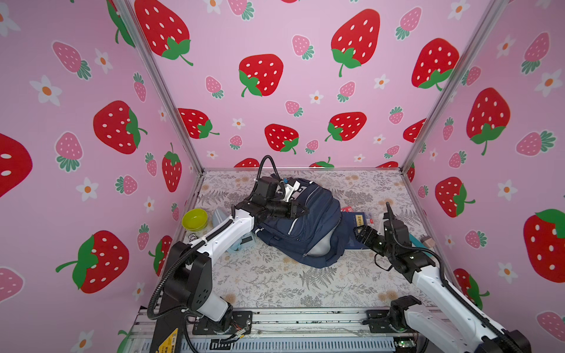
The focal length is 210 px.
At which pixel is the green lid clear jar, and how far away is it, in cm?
(194, 221), 100.9 cm
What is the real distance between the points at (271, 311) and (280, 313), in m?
0.034
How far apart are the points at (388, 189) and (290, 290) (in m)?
0.739
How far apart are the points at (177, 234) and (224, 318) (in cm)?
54.1
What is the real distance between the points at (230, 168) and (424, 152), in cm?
106.8
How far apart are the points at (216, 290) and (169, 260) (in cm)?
44.0
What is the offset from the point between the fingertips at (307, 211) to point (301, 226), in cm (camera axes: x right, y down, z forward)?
-2.5, 5.7, -0.9
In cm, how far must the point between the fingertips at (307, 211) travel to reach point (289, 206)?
10.6
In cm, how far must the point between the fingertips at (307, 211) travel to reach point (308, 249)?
14.4
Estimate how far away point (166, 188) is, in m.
0.964
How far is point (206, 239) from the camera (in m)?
0.491
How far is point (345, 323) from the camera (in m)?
0.768
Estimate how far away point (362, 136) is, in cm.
111.9
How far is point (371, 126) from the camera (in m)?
1.079
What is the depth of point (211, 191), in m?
1.147
